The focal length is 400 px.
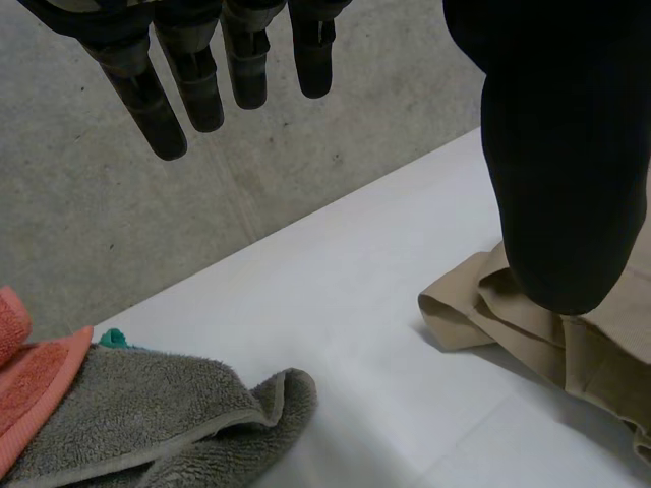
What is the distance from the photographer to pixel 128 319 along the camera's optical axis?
1.951 ft

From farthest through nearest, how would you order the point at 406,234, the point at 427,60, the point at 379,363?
1. the point at 427,60
2. the point at 406,234
3. the point at 379,363

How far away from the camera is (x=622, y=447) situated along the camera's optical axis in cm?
23.9

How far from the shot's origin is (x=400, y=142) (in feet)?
2.730

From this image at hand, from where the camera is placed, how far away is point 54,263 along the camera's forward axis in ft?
1.896

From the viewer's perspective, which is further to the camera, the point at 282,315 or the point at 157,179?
the point at 157,179

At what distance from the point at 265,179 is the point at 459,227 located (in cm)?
34.4

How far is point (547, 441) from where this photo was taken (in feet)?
0.826

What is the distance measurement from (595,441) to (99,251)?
635mm

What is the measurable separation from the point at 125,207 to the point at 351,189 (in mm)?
407

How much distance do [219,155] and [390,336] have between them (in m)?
0.436

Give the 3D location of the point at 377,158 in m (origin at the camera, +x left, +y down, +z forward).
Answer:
(-0.105, -0.182, 0.813)

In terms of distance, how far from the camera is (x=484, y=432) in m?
0.268

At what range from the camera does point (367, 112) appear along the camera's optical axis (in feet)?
2.557

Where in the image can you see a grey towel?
[154, 417]

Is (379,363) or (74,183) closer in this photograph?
(379,363)

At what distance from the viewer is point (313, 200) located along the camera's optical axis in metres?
0.762

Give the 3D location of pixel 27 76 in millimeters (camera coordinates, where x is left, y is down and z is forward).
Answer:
(391, -224, 518)
